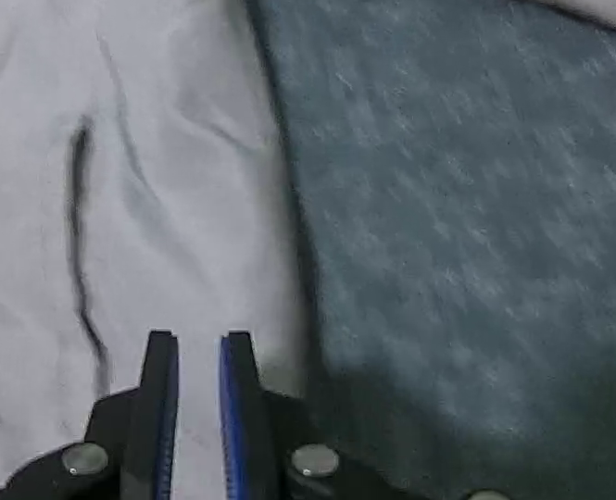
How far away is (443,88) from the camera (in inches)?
7.72

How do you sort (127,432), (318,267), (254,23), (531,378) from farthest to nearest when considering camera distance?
1. (254,23)
2. (318,267)
3. (531,378)
4. (127,432)

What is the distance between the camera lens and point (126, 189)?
0.199 m

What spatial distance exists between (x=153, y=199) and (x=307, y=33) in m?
0.096

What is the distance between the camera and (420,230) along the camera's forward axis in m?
0.180

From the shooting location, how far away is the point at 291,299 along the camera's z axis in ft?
0.571

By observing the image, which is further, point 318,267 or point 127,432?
point 318,267

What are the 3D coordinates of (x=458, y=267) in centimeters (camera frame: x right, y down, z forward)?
(4.7, 0.6, 17.2)

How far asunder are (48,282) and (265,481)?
146mm

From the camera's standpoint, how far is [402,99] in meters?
0.200

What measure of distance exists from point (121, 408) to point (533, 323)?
0.385ft

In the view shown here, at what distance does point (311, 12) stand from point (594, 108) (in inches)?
4.86

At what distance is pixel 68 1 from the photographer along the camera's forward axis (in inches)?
10.11

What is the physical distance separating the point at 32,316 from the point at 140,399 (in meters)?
0.117

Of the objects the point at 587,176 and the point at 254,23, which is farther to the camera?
the point at 254,23

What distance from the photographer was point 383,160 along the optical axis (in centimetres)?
19.3

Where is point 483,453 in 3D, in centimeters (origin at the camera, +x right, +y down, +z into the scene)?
(5.1, 5.7, 14.9)

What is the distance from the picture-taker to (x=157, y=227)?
7.35 inches

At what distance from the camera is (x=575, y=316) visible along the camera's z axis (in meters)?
0.155

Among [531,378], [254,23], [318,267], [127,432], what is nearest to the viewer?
[127,432]

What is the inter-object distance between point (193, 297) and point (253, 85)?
0.082 m

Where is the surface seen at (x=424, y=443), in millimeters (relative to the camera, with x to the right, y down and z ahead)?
(35, 55, 155)

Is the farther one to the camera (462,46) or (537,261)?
(462,46)
